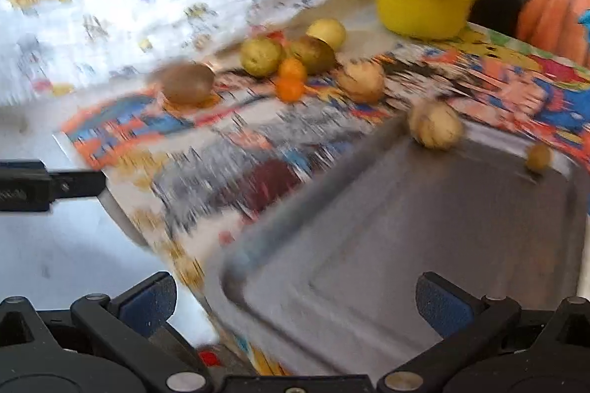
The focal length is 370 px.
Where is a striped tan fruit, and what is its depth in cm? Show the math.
Location: (435, 124)
Endpoints: (420, 101), (448, 149)
Apparent size = √((448 − 420)² + (149 − 101)²) = 56 px
True size ≈ 5.0 cm
Depth = focal length × true size ÷ apparent size = 370 × 5.0 ÷ 56 = 33.0 cm
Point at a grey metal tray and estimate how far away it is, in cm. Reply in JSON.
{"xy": [415, 240], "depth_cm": 23.9}
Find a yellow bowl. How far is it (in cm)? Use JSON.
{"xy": [422, 10], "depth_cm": 55.1}
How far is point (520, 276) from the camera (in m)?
0.20
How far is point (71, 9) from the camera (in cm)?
31.4
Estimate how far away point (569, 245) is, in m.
0.21
